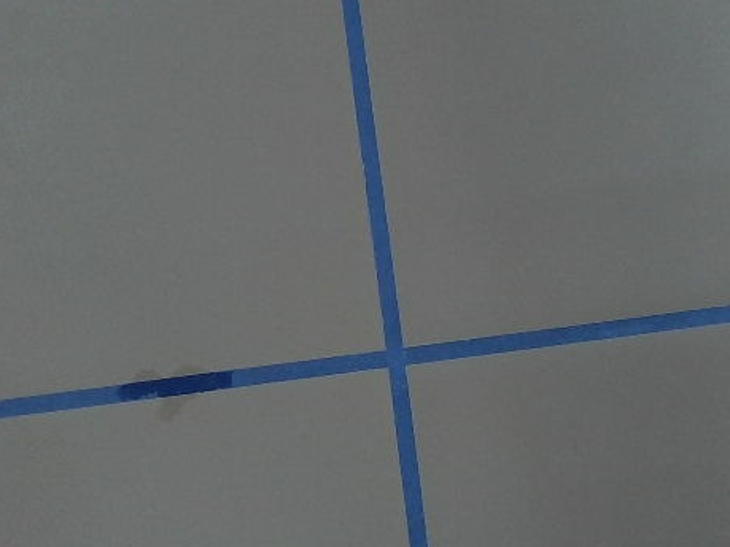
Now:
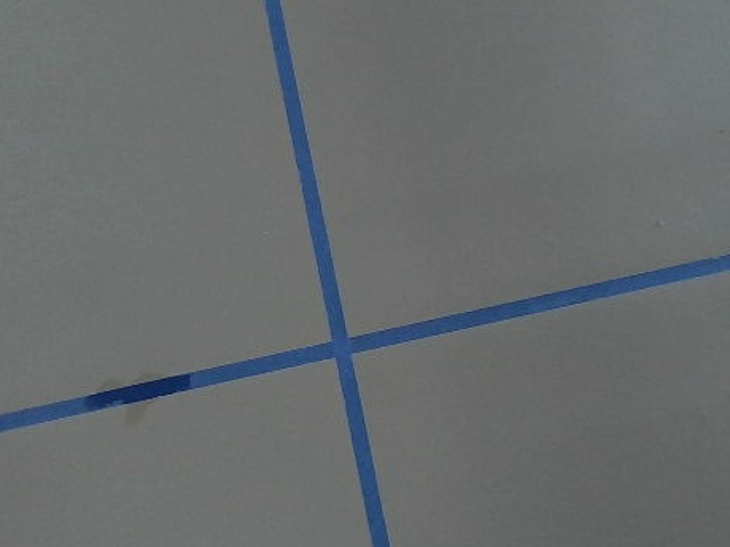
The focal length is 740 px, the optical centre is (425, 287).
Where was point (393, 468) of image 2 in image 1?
[440, 489]
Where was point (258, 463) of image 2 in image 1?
[298, 472]
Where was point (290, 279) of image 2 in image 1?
[347, 279]
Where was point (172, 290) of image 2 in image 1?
[220, 279]
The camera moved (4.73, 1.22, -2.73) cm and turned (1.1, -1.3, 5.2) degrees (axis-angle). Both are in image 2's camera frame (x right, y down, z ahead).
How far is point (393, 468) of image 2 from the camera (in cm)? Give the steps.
Match in image 1: (440, 489)
Lens distortion: small
Corrected for the turn = (440, 489) rotated by (-1.1, 1.3, -5.2) degrees = (476, 502)
Disparity in x = 476 − 393 = 83 px
Pixels from centre = 476 − 425 = 51 px
Depth = (focal length × move right − pixels from centre × move ahead) / disparity = (740 × 4.73 − 51 × (-2.73)) / 83 = (3500.2 − (-139.23)) / 83 = 3639.43 / 83 = 43.8 cm
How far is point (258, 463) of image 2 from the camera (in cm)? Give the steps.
Match in image 1: (298, 472)
Lens distortion: small
Corrected for the turn = (298, 472) rotated by (-1.1, 1.3, -5.2) degrees = (333, 497)
Disparity in x = 333 − 258 = 75 px
Pixels from centre = 333 − 425 = -92 px
Depth = (focal length × move right − pixels from centre × move ahead) / disparity = (740 × 4.73 − (-92) × (-2.73)) / 75 = (3500.2 − 251.16) / 75 = 3249.04 / 75 = 43.3 cm
